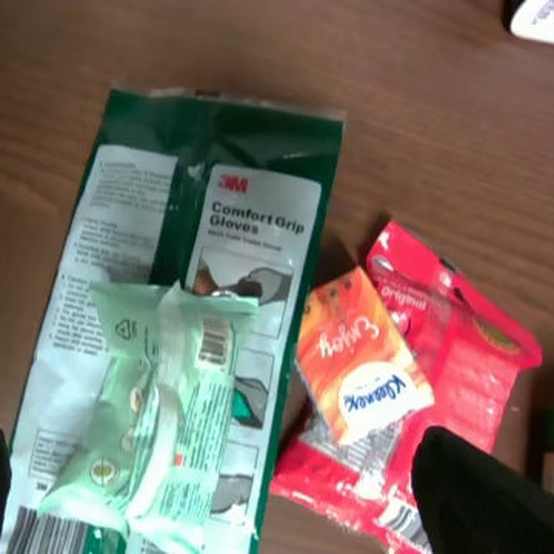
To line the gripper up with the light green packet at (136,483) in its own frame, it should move 3.0 centimeters to the left and 10.3 centimeters down.
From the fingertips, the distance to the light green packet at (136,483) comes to 13.7 centimeters.
